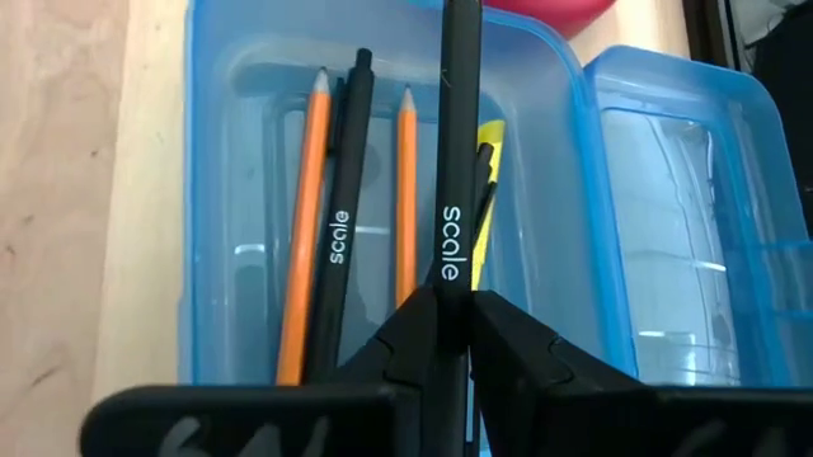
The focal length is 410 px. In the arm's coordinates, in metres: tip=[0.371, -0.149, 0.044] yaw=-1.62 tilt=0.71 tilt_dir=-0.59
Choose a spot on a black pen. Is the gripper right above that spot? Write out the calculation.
Black pen: pixel (454, 165)
Where the gripper would land: (384, 307)
Offset right in the picture ≈ -0.007 m (measured parallel to the ground, though from here the point appears right of the landing spot)
Offset up in the picture ≈ 0.031 m
Picture right, in the arm's axes = (cos(yaw), sin(yaw)) = (cos(-1.62), sin(-1.62)) = (-0.049, -0.999)
Picture up, in the arm's axes = (-sin(yaw), cos(yaw)) = (0.999, -0.049)
Move = offset right · picture right + offset up · picture up = -0.007 · (-0.049, -0.999) + 0.031 · (0.999, -0.049) = (0.031, 0.005) m
Goal = tip + move = (0.371, -0.149) + (0.031, 0.005) = (0.402, -0.144) m
Length of the move = √(0.031² + 0.005²) = 0.031 m
Lined up (within 0.02 m)? 0.031 ≥ 0.02, so no
